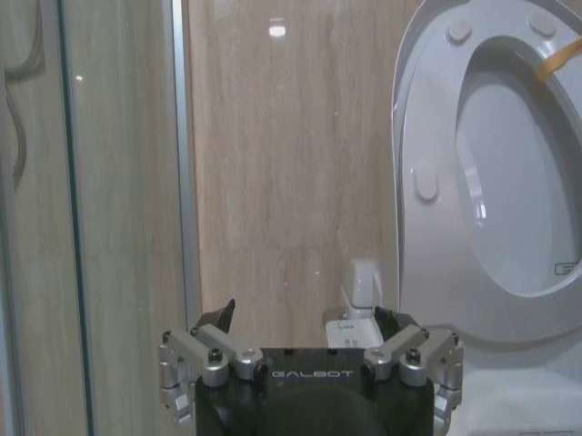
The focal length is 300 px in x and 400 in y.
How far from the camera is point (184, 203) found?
752mm

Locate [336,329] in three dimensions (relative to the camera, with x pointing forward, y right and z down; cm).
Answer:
(55.9, 8.0, 15.2)

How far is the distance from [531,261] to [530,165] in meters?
0.110

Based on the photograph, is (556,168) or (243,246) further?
(243,246)

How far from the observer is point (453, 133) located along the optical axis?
42.6 cm

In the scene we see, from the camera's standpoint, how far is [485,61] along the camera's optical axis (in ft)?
1.537

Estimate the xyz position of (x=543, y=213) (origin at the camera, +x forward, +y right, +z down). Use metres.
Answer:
(0.450, 0.379, -0.010)

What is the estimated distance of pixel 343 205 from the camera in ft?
2.650

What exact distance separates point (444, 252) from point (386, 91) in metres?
0.509

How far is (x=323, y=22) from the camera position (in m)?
0.817

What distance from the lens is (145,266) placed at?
70.1cm

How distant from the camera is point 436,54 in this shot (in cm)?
45.3

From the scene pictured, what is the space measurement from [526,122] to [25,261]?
3.703 ft

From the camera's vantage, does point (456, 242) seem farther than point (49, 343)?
No

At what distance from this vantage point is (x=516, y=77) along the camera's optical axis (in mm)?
468

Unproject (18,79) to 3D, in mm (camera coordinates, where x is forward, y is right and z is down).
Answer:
(749, -694, -269)

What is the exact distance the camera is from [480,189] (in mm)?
460

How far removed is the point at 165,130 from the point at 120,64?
6.79 inches

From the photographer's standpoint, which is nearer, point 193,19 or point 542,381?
point 542,381

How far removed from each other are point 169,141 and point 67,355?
50.2 cm

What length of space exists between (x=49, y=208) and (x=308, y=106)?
70.6cm
